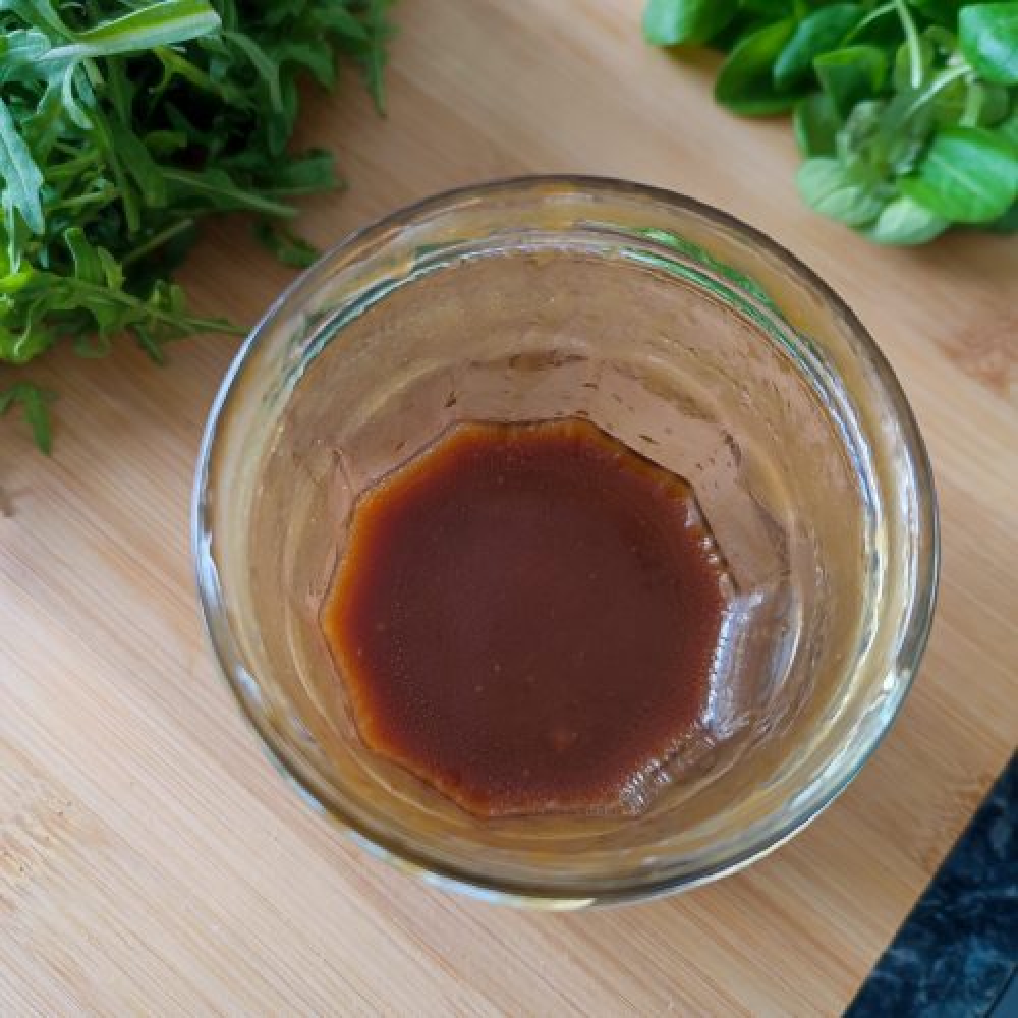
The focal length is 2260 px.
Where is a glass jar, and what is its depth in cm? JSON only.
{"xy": [652, 385], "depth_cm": 30.2}
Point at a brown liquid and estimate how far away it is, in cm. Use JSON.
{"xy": [526, 615], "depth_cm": 29.3}
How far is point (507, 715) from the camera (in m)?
0.29
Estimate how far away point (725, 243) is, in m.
0.28
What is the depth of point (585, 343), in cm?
30.1
